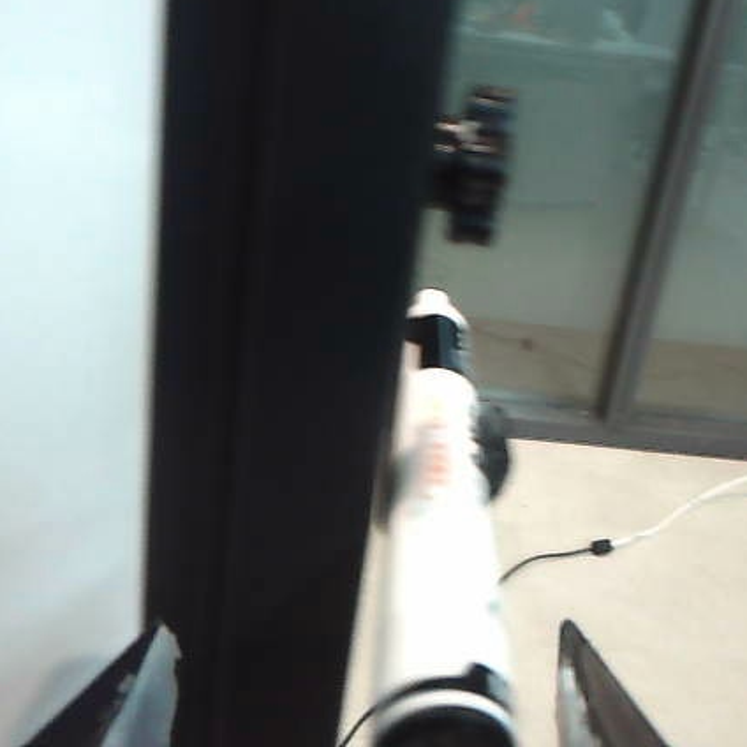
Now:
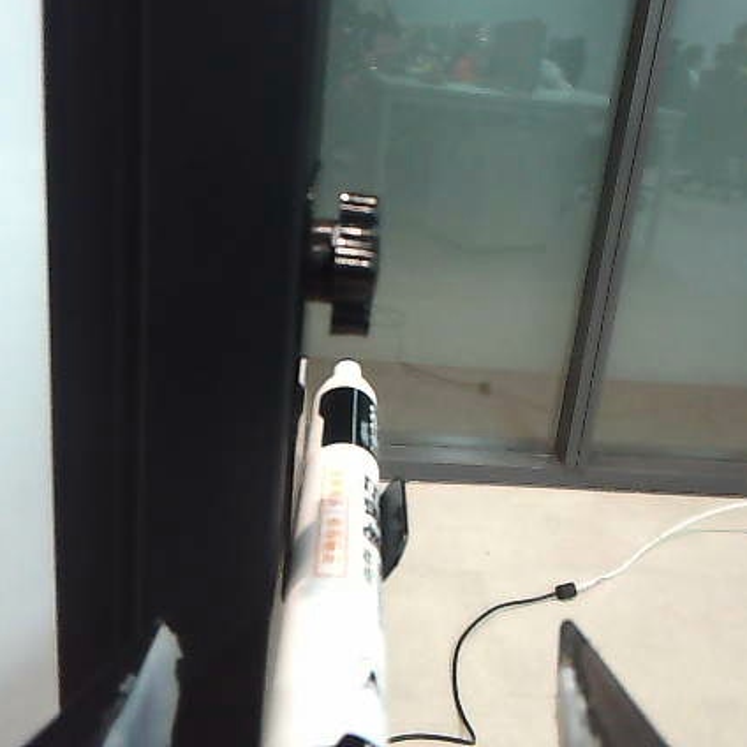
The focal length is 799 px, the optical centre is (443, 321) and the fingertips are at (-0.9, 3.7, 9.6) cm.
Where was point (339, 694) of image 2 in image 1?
[456, 621]
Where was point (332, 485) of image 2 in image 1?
[430, 409]
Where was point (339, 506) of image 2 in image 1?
[440, 430]
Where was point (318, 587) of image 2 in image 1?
[425, 509]
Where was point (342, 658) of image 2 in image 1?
[456, 583]
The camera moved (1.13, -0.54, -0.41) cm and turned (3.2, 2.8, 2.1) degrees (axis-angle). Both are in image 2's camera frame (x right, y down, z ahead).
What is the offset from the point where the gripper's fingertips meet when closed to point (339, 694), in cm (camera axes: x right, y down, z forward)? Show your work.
Match in image 1: (456, 621)
Lens distortion: small
Without the rotation = (456, 621) rotated by (-3.2, -2.8, -2.1) degrees = (429, 673)
Shift in x = 429 − 339 = 90 px
Pixels from centre = 429 − 443 = -14 px
Depth = (focal length × move right − pixels from centre × move ahead) ÷ shift = (799 × 1.13 − (-14) × (-0.41)) ÷ 90 = (902.87 − 5.74) ÷ 90 = 897.13 ÷ 90 = 10.0 cm
Right of the camera = (x − centre x) × depth ÷ focal length = (339 − 443) × 10.0 ÷ 799 = -1.3 cm
Down from the camera = (y − centre y) × depth ÷ focal length = (694 − 321) × 10.0 ÷ 799 = 4.7 cm
From the fingertips = (right, down, depth) − fingertips = (-1.3, 4.7, 10.0) − (-0.9, 3.7, 9.6) = (-0.4, 1.0, 0.4) cm
If I closed now, would that point be between the fingertips? yes
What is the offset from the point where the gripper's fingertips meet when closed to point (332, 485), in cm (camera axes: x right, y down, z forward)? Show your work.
Match in image 1: (430, 409)
Lens distortion: small
Without the rotation = (430, 409) rotated by (-3.2, -2.8, -2.1) degrees = (395, 456)
Shift in x = 395 − 332 = 63 px
Pixels from centre = 395 − 443 = -48 px
Depth = (focal length × move right − pixels from centre × move ahead) ÷ shift = (799 × 1.13 − (-48) × (-0.41)) ÷ 63 = (902.87 − 19.68) ÷ 63 = 883.19 ÷ 63 = 14.0 cm
Right of the camera = (x − centre x) × depth ÷ focal length = (332 − 443) × 14.0 ÷ 799 = -1.9 cm
Down from the camera = (y − centre y) × depth ÷ focal length = (485 − 321) × 14.0 ÷ 799 = 2.9 cm
From the fingertips = (right, down, depth) − fingertips = (-1.9, 2.9, 14.0) − (-0.9, 3.7, 9.6) = (-1.0, -0.8, 4.4) cm
If I closed now, would that point be between the fingertips? no
